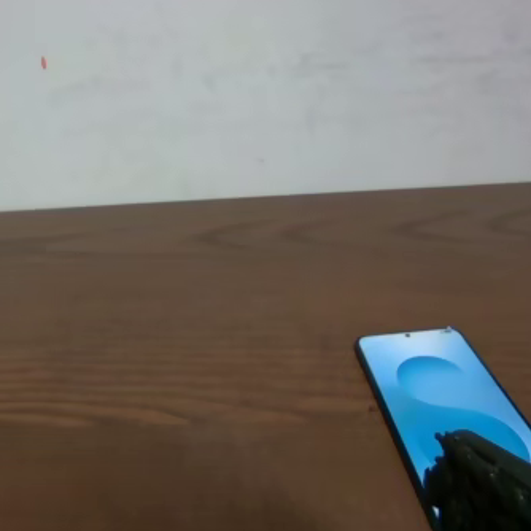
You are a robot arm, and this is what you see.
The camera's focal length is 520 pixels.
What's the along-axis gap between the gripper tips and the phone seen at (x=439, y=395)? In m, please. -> 0.177 metres
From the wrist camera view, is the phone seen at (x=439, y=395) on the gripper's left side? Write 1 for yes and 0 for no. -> 0
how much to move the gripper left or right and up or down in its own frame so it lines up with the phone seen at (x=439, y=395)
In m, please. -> right by 0.150 metres; down by 0.127 metres
